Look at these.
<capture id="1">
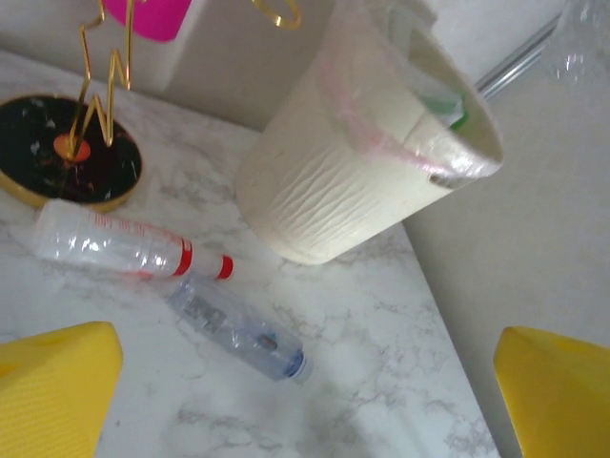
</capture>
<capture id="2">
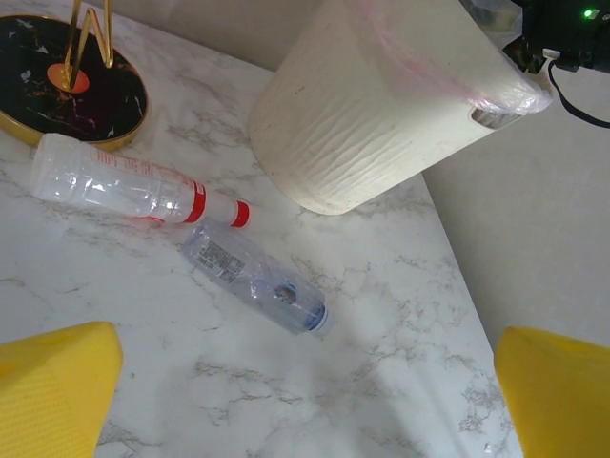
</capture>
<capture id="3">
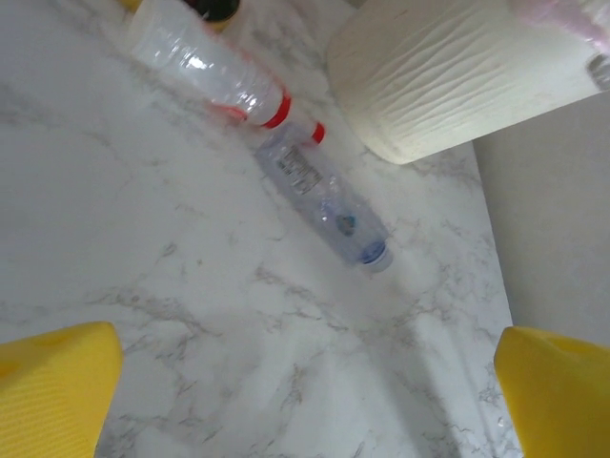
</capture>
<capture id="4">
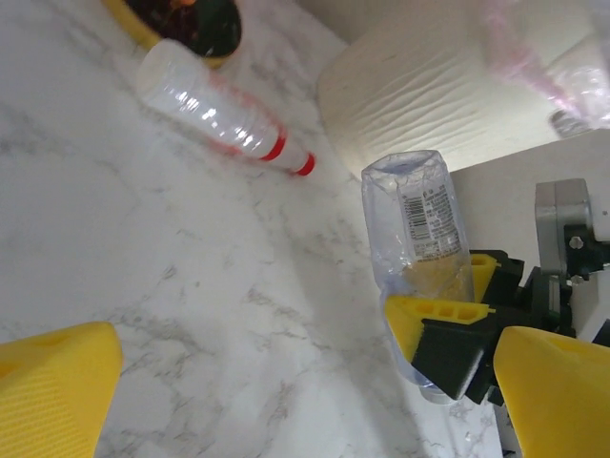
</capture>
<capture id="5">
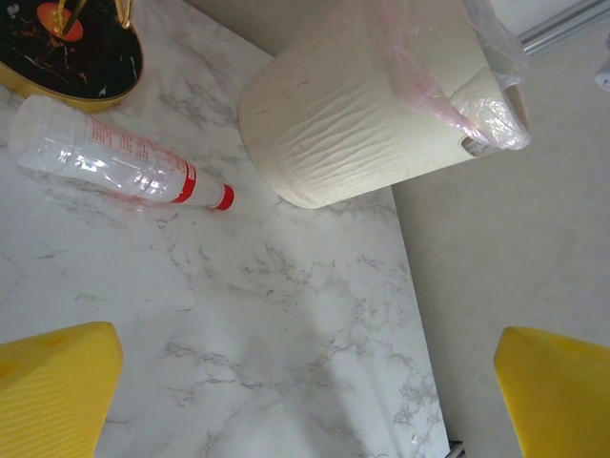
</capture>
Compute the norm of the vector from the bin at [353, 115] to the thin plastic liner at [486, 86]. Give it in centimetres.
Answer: 13.1
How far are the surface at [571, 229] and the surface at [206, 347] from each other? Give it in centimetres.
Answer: 65.1
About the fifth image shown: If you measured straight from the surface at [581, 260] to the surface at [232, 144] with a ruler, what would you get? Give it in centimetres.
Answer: 61.9
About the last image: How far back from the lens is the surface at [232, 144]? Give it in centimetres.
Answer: 48.8
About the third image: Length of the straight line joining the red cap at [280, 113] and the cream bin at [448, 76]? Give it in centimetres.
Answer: 18.5
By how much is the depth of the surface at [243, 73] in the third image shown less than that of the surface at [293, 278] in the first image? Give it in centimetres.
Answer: 23.7
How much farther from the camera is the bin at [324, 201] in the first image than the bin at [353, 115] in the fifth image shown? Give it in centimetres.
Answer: 6.3
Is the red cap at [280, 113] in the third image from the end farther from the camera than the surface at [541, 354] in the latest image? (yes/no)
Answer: Yes
